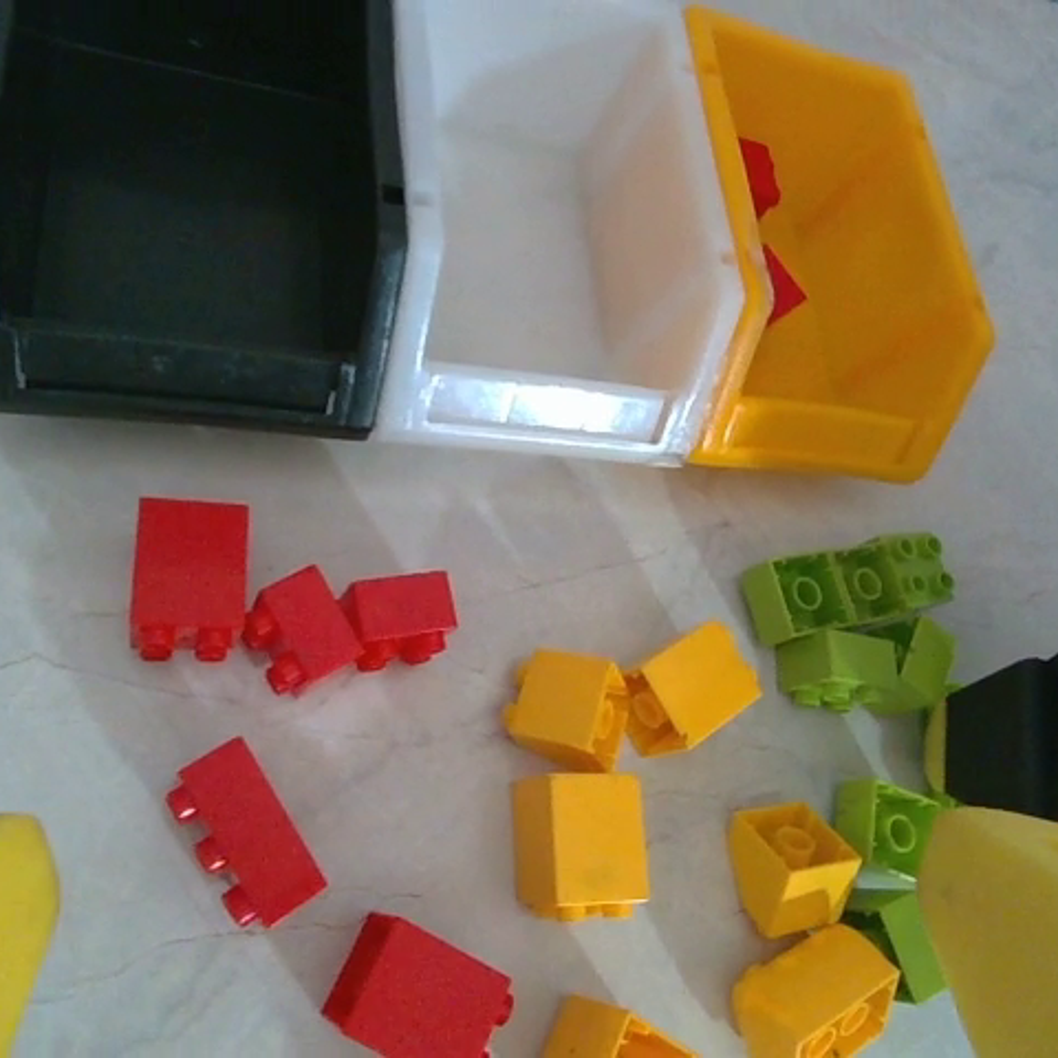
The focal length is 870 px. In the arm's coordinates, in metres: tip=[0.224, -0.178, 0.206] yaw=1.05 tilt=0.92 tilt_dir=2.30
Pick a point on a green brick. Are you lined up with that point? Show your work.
Green brick: pixel (884, 821)
Where the gripper would land if lowered vertically: (256, 887)
Gap right in the image ≈ 0.226 m
Gap up in the image ≈ 0.021 m
Image right, in the arm's axes = (cos(yaw), sin(yaw)) = (cos(1.05), sin(1.05)) = (0.498, 0.867)
Image up, in the arm's axes = (-sin(yaw), cos(yaw)) = (-0.867, 0.498)
Move = gap right × image right + gap up × image up = 0.226 × (0.498, 0.867) + 0.021 × (-0.867, 0.498) = (0.094, 0.206) m
New position = tip + move = (0.224, -0.178) + (0.094, 0.206) = (0.318, 0.028) m
Distance to move = √(0.094² + 0.206²) = 0.226 m
Lined up (within 0.02 m)? 0.226 ≥ 0.02, so no
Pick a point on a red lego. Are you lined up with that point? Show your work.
Red lego: pixel (254, 843)
Where the gripper would land if lowered vertically: (256, 887)
Gap right in the image ≈ -0.002 m
Gap up in the image ≈ 0.011 m
Image right, in the arm's axes = (cos(yaw), sin(yaw)) = (cos(1.05), sin(1.05)) = (0.498, 0.867)
Image up, in the arm's axes = (-sin(yaw), cos(yaw)) = (-0.867, 0.498)
Move = gap right × image right + gap up × image up = -0.002 × (0.498, 0.867) + 0.011 × (-0.867, 0.498) = (-0.011, 0.004) m
New position = tip + move = (0.224, -0.178) + (-0.011, 0.004) = (0.213, -0.174) m
Distance to move = √((-0.011)² + 0.004²) = 0.012 m
Lined up (within 0.02 m)? 0.012 < 0.02, so yes
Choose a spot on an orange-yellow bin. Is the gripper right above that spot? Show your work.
Orange-yellow bin: pixel (856, 384)
Where the gripper would land if lowered vertically: (256, 887)
Gap right in the image ≈ 0.253 m
Gap up in the image ≈ 0.213 m
Image right, in the arm's axes = (cos(yaw), sin(yaw)) = (cos(1.05), sin(1.05)) = (0.498, 0.867)
Image up, in the arm's axes = (-sin(yaw), cos(yaw)) = (-0.867, 0.498)
Move = gap right × image right + gap up × image up = 0.253 × (0.498, 0.867) + 0.213 × (-0.867, 0.498) = (-0.059, 0.325) m
New position = tip + move = (0.224, -0.178) + (-0.059, 0.325) = (0.165, 0.147) m
Distance to move = √((-0.059)² + 0.325²) = 0.330 m
Lined up (within 0.02 m)? 0.330 ≥ 0.02, so no
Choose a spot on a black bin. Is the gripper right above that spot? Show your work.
Black bin: pixel (175, 170)
Where the gripper would land if lowered vertically: (256, 887)
Gap right in the image ≈ -0.050 m
Gap up in the image ≈ 0.252 m
Image right, in the arm's axes = (cos(yaw), sin(yaw)) = (cos(1.05), sin(1.05)) = (0.498, 0.867)
Image up, in the arm's axes = (-sin(yaw), cos(yaw)) = (-0.867, 0.498)
Move = gap right × image right + gap up × image up = -0.050 × (0.498, 0.867) + 0.252 × (-0.867, 0.498) = (-0.243, 0.082) m
New position = tip + move = (0.224, -0.178) + (-0.243, 0.082) = (-0.019, -0.096) m
Distance to move = √((-0.243)² + 0.082²) = 0.256 m
Lined up (within 0.02 m)? 0.256 ≥ 0.02, so no
